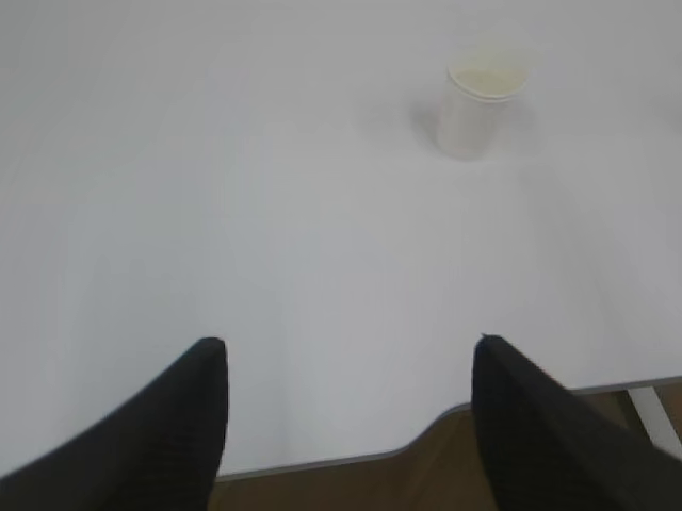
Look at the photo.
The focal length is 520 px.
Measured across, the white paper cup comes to 5 cm.
